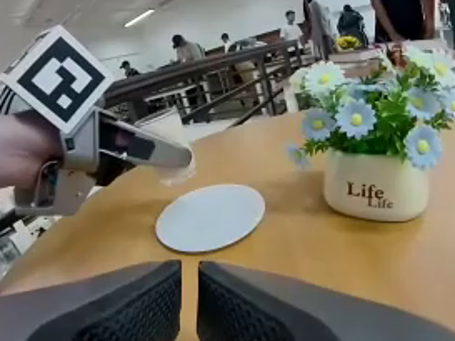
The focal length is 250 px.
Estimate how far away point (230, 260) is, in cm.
25.8
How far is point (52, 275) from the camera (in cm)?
30.9
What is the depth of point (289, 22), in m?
5.03
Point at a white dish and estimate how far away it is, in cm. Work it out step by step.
Location: (212, 218)
Edge pixels: (156, 236), (262, 201)
Apparent span = √((262 - 156)² + (236 - 201)²) = 112 px
True span ≈ 15.1 cm
Distance from the camera = focal length · true span / apparent span = 250 · 15.1 / 112 = 33.7 cm
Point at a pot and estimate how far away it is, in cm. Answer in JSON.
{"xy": [382, 188], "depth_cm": 22.1}
